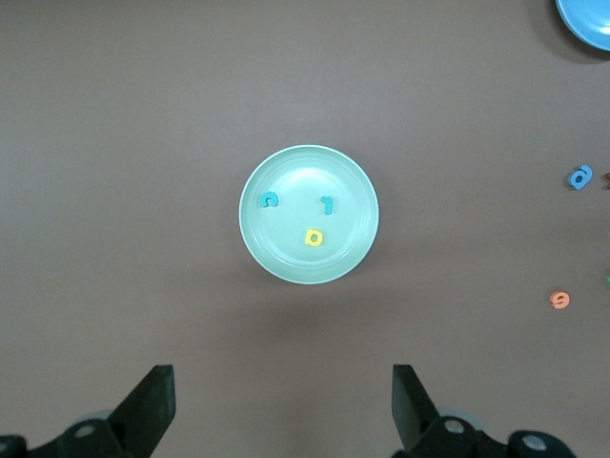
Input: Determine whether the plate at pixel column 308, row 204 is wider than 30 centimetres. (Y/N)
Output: N
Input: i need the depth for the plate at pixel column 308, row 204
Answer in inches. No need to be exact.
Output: 21
